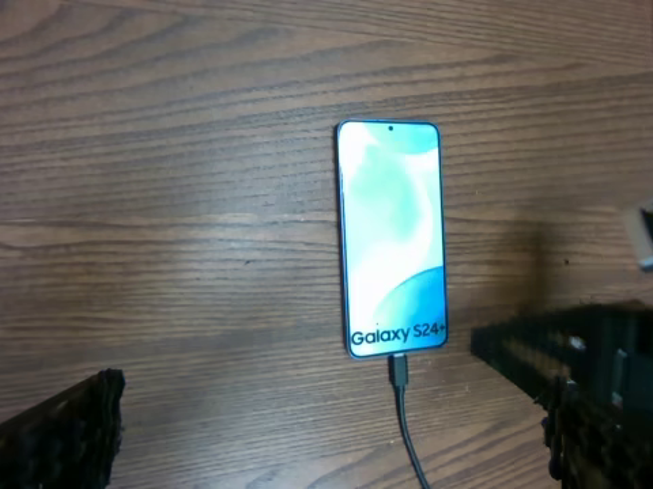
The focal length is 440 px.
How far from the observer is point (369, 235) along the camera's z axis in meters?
0.292

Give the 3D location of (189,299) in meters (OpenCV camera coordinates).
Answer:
(-0.081, 0.033, 0.267)

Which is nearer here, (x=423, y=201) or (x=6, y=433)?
(x=6, y=433)

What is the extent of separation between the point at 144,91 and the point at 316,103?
103 millimetres

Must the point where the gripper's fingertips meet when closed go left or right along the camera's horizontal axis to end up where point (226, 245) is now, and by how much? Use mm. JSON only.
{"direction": "left", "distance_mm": 63}

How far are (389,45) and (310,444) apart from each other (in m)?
0.275

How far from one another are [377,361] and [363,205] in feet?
0.352

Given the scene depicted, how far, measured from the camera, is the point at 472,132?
12.79 inches

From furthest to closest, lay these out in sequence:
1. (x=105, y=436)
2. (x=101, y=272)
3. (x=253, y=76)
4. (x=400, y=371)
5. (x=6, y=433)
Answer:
(x=400, y=371)
(x=253, y=76)
(x=101, y=272)
(x=105, y=436)
(x=6, y=433)

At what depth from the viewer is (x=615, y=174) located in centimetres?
36.8

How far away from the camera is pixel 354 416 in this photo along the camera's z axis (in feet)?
0.977

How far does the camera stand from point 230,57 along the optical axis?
0.273 meters

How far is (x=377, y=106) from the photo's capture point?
0.992 ft

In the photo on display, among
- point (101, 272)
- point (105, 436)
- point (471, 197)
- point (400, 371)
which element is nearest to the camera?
point (105, 436)

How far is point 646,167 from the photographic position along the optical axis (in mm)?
379

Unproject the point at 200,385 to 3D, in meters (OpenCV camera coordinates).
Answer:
(-0.076, 0.085, 0.269)

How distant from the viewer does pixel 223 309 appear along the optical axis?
0.893 feet

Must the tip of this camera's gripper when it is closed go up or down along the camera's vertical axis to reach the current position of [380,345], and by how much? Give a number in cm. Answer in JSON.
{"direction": "down", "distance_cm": 3.4}

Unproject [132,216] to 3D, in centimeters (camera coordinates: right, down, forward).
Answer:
(-11.1, -1.6, 25.7)

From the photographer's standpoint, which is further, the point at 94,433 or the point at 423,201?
the point at 423,201

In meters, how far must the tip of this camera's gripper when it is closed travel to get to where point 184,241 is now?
0.194

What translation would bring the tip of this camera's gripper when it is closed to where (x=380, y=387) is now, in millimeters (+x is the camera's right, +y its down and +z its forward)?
(35, 65, 208)

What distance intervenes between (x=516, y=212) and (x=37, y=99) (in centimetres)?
32.2

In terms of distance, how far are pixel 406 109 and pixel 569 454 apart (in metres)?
0.261

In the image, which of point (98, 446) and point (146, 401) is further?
point (146, 401)

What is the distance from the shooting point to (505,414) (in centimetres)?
33.4

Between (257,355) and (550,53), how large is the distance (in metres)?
0.322
